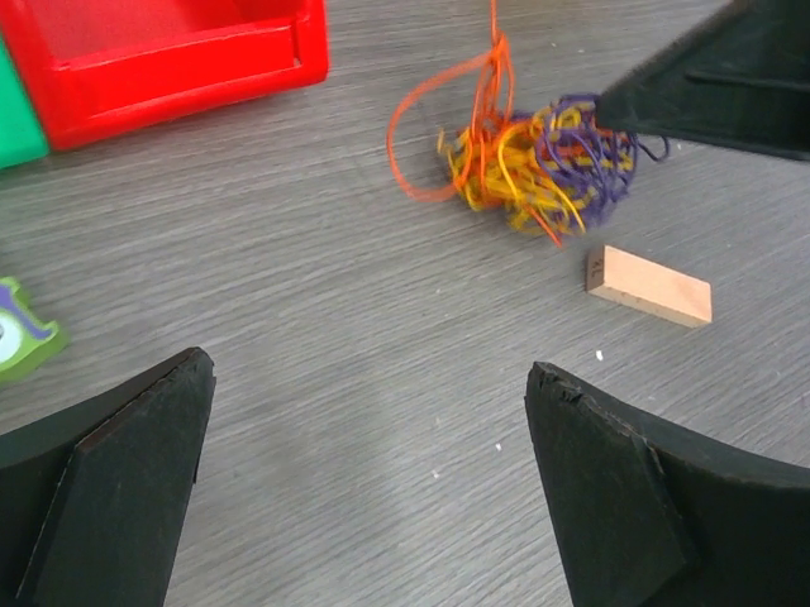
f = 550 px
Laying a cloth over one half of the frame, left or right, which half leaves the block at (630, 281) covered?
right

Would the block at (630, 281) mostly fit inside a crop of the image's right half?
yes

